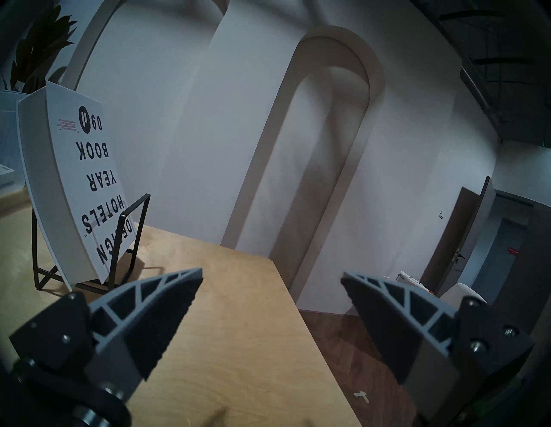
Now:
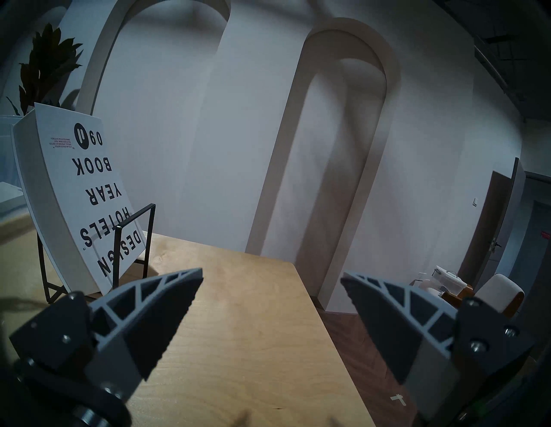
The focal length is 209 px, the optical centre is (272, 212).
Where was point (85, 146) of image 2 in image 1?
[87, 131]
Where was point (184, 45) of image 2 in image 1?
[177, 32]
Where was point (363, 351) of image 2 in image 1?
[328, 348]
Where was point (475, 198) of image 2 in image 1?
[442, 211]
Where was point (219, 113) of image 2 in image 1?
[205, 105]
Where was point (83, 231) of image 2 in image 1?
[84, 217]
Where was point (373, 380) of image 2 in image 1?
[337, 376]
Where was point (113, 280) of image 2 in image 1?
[110, 268]
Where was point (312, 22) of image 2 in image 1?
[307, 27]
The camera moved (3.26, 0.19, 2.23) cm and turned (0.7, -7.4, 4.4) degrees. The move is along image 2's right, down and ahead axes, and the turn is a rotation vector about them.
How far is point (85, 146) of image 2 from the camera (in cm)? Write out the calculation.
Same point in image 1: (87, 131)
Lens distortion: too large to triangulate
Estimated depth ≈ 23.5 cm
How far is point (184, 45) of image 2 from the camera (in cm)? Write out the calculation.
Same point in image 1: (177, 32)
Lens distortion: too large to triangulate
Estimated depth ≈ 122.9 cm
